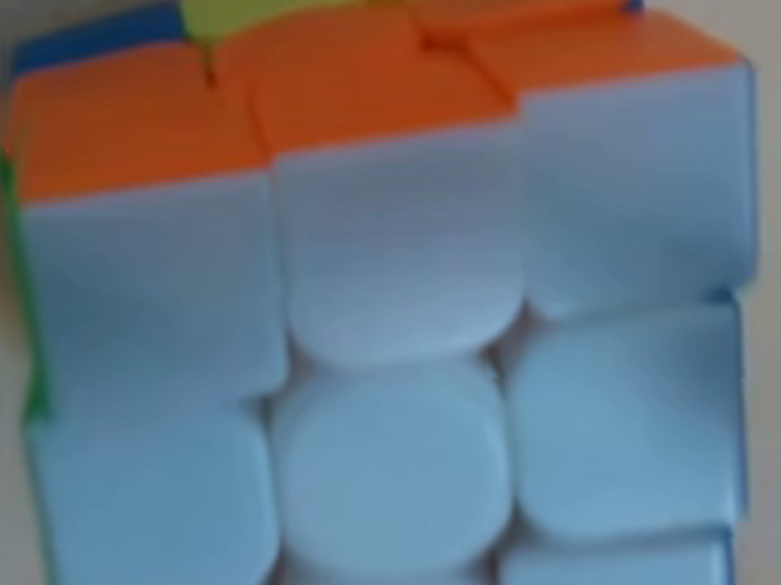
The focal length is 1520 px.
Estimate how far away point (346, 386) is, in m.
0.109
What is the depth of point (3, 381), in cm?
17.5
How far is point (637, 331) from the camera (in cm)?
11.0
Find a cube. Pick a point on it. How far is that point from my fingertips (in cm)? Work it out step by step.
Where the fingertips would meet: pixel (379, 535), depth ≈ 12.0 cm
Cube: pixel (389, 406), depth ≈ 11.0 cm
Forward = object depth − fingertip depth = 11.0 − 12.0 = -1.0 cm
Right of the fingertips ≈ 0.0 cm
Down from the fingertips ≈ -1.2 cm
Straight-line distance = √(forward² + right² + down²) = √((-1.0)² + 0.0² + (-1.2)²) = 1.6 cm
